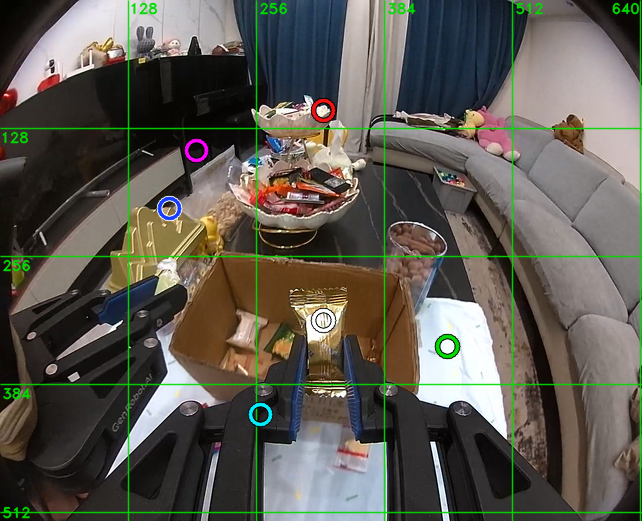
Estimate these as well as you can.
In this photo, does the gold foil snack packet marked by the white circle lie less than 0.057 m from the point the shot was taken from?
No
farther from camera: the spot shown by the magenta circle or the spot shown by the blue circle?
The spot shown by the magenta circle
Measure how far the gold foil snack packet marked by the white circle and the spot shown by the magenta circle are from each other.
1.990 m
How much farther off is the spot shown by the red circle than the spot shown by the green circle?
0.081 m
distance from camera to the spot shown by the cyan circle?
0.070 m
